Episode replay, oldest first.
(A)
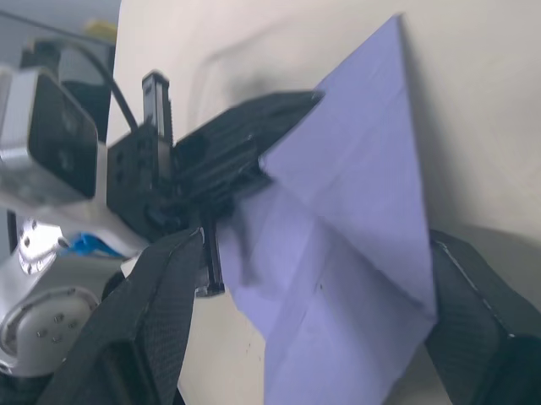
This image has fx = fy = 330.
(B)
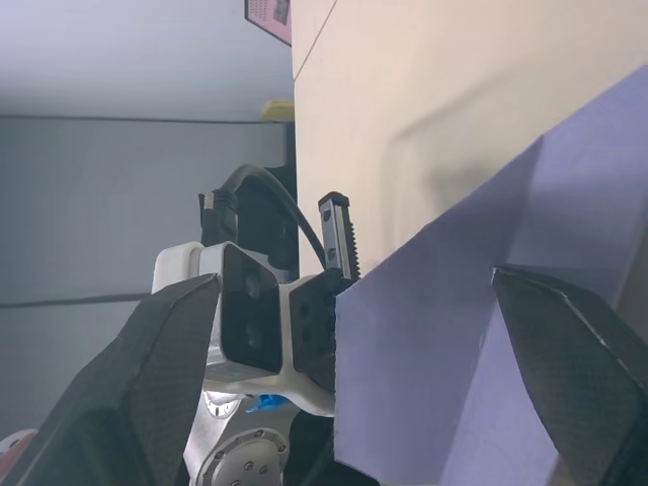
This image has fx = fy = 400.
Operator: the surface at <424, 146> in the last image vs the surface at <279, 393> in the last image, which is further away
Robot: surface at <424, 146> in the last image
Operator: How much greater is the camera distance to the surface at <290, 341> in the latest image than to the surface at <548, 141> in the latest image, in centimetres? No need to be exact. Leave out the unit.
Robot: 7
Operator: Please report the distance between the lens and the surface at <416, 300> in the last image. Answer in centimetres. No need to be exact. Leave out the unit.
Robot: 11
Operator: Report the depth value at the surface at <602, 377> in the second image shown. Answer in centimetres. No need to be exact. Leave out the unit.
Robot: 6
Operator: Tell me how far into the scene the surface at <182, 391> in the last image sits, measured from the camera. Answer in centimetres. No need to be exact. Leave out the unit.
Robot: 8
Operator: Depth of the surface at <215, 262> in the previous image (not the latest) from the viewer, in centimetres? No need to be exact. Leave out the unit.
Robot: 16
